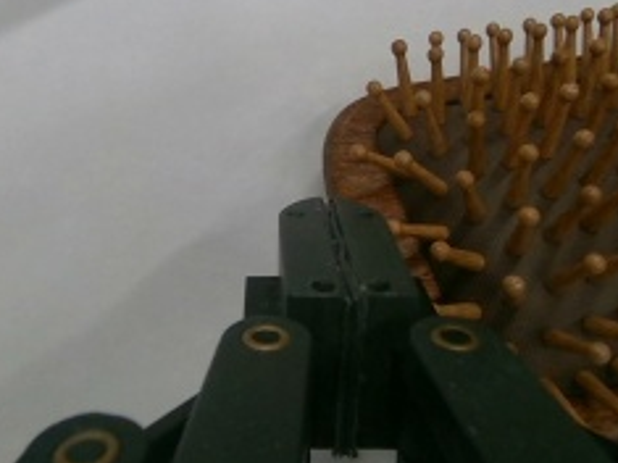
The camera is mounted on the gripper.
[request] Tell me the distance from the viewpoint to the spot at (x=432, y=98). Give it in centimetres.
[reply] 11.6
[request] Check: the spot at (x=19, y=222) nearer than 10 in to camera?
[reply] Yes
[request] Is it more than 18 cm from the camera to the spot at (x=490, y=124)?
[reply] No
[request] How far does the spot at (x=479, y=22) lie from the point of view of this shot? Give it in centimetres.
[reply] 16.7
